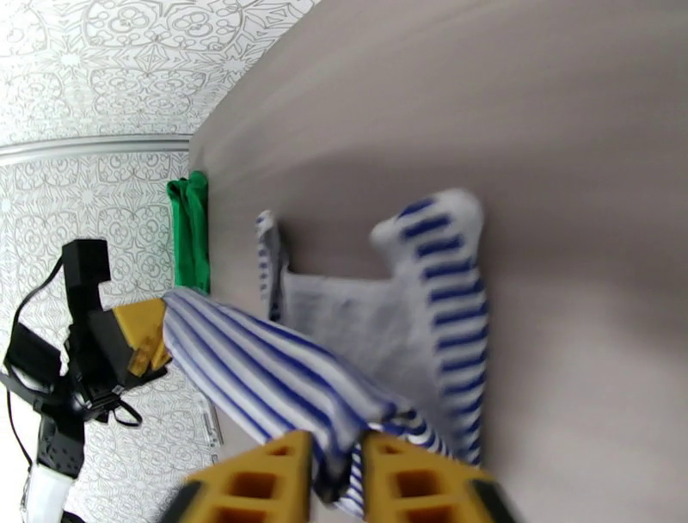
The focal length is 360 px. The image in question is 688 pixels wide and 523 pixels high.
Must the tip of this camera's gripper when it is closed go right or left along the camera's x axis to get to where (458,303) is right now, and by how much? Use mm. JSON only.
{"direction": "right", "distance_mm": 42}

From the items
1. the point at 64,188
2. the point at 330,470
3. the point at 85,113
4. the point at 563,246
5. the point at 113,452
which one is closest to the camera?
the point at 330,470

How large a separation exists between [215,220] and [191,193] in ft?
0.233

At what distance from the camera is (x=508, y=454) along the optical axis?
122 mm

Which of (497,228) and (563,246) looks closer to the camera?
(563,246)

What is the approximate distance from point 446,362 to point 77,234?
72.6 centimetres

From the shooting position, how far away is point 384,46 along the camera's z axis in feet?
0.540

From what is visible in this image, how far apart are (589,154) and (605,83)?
2.7 centimetres

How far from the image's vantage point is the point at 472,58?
4.84 inches

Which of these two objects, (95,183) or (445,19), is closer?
(445,19)

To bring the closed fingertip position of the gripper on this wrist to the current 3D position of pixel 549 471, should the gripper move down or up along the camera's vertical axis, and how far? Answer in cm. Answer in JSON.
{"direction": "down", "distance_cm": 3.2}

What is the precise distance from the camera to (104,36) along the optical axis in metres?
0.232

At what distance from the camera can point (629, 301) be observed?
83mm

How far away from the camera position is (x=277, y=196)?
0.928 ft

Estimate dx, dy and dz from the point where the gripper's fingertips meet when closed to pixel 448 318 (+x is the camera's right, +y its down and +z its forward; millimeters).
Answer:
(39, -28, 48)

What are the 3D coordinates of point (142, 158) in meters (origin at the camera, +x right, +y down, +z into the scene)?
(-0.412, -0.218, 0.631)

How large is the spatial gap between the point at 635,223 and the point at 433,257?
0.257ft

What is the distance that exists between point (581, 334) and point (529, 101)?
8.3cm

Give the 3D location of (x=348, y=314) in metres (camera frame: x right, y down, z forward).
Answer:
(0.003, 0.027, 0.203)

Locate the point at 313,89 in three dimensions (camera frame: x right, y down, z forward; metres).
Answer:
(-0.020, -0.120, 0.227)

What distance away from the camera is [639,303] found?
0.080 m

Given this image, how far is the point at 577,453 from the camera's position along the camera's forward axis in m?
0.095

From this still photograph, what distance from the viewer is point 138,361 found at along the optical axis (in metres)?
0.230

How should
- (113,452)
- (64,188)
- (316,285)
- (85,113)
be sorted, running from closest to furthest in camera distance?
(316,285) → (85,113) → (64,188) → (113,452)

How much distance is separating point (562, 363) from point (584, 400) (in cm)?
1.7

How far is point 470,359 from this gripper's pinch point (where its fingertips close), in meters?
0.066
